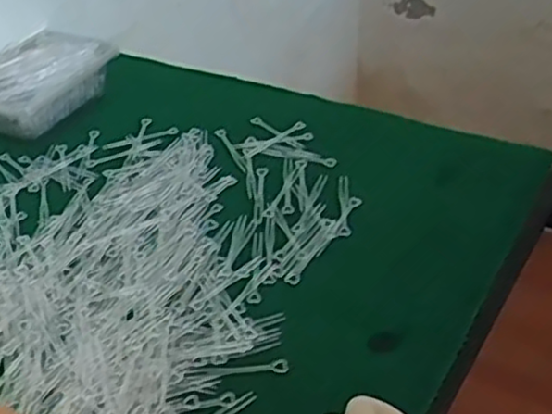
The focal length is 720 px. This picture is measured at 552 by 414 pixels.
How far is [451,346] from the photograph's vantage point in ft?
1.842

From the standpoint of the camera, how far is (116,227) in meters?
0.662

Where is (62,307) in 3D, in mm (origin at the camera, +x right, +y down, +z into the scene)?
(-177, 84, 583)

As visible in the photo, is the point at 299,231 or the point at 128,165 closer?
the point at 299,231

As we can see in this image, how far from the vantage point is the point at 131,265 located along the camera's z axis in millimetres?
622

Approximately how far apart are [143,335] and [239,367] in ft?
0.265

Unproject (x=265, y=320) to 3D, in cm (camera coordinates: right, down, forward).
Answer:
(-0.9, 9.0, 57.3)

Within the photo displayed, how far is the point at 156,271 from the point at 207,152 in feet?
0.599

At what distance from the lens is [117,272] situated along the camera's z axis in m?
0.615

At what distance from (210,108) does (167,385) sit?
0.381 meters

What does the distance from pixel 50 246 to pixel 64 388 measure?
17.1 cm

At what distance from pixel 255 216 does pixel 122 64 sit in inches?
13.30

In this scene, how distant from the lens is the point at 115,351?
0.544 metres

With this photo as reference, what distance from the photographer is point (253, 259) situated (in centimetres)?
62.9

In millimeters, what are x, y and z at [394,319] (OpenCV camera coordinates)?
(94, 91, 593)

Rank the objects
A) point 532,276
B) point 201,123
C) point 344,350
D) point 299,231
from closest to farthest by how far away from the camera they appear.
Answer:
1. point 344,350
2. point 299,231
3. point 201,123
4. point 532,276

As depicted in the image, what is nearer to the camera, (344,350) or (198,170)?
(344,350)

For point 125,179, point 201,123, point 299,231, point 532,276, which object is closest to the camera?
point 299,231

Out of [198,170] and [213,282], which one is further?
[198,170]

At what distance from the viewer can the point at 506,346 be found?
1549 mm

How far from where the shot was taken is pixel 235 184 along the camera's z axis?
2.320 feet

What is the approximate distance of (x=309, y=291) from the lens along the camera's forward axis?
60.2 centimetres

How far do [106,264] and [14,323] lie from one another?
9.7 cm
